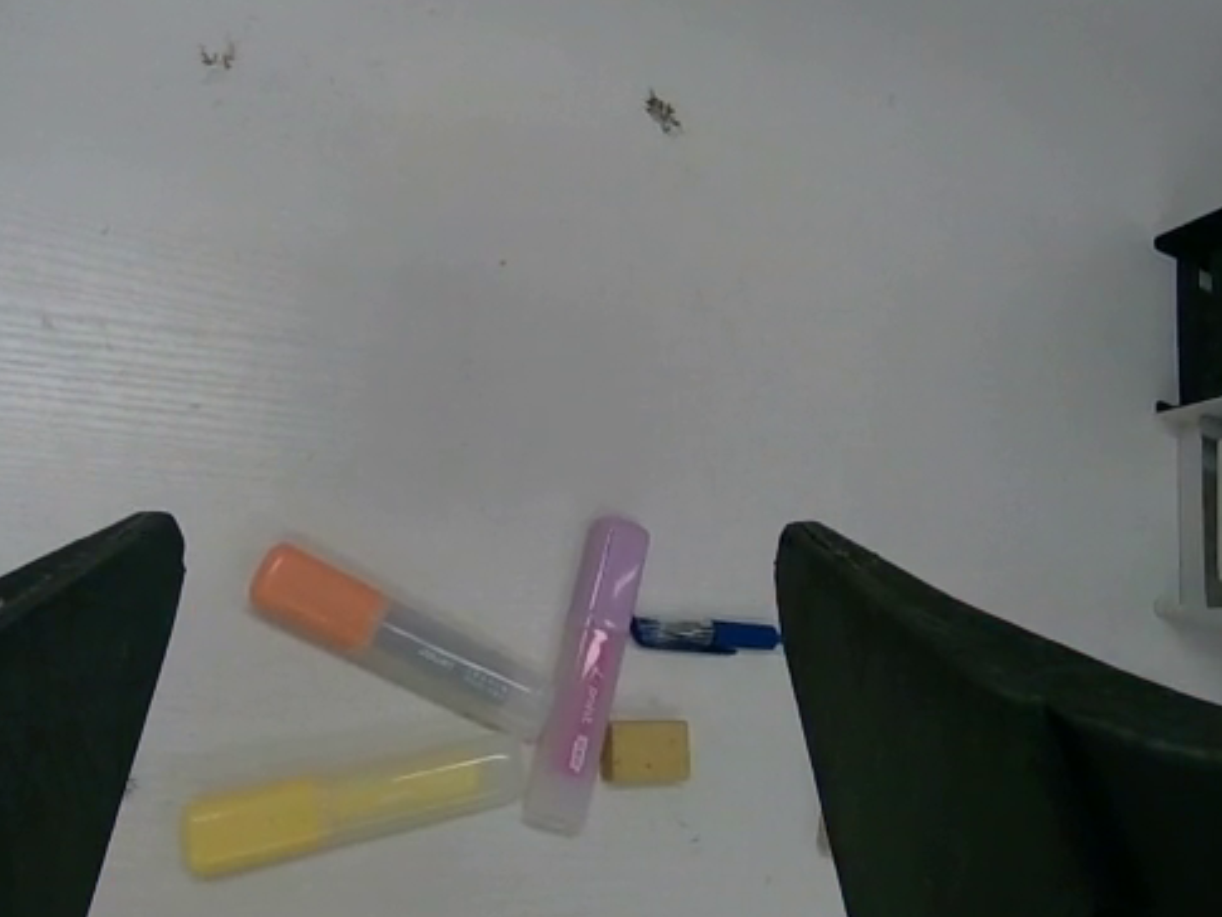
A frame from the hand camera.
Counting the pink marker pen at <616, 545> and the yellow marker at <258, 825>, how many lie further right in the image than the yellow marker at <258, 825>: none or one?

one

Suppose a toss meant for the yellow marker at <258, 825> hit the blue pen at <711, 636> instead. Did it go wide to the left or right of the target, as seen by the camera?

right

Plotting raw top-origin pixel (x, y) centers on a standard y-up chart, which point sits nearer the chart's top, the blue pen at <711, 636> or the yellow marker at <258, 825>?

the yellow marker

